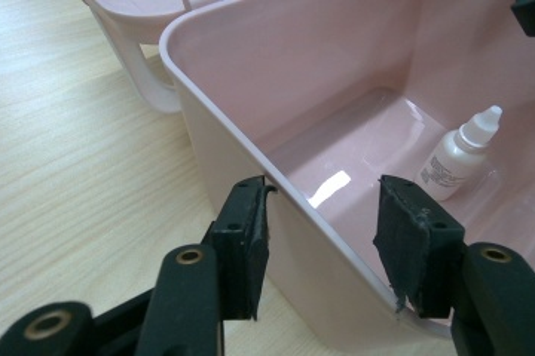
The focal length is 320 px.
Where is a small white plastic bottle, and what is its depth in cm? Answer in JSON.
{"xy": [455, 159], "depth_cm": 21.6}
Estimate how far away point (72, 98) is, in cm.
26.9
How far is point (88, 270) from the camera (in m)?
0.196
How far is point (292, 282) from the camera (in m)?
0.163
